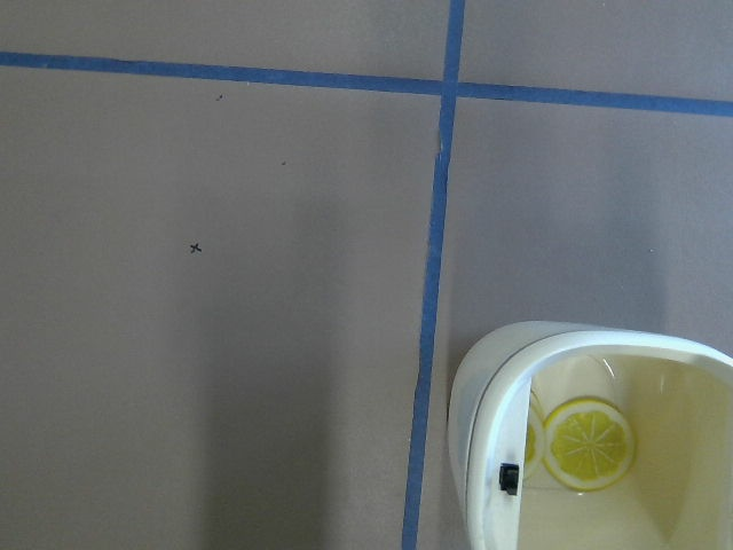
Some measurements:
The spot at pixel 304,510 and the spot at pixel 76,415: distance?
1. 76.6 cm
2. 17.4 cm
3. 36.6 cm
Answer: 2
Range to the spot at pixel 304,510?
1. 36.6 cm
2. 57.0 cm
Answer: 1
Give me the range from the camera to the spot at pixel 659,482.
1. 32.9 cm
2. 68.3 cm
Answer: 1
